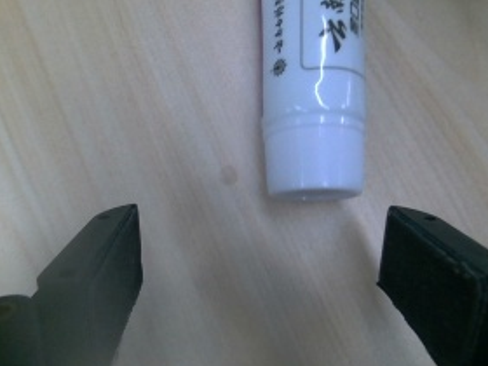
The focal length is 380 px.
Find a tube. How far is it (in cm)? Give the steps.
Position in the image: (312, 94)
Edges: (262, 99), (365, 99)
Span in pixels = 365 - 262 = 103 px
Actual span ≈ 3.1 cm
Distance from the camera = focal length · actual span / span in pixels = 380 · 3.1 / 103 = 11.4 cm
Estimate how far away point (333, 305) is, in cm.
12.2
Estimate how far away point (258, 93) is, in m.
0.130
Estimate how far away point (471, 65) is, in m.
0.125
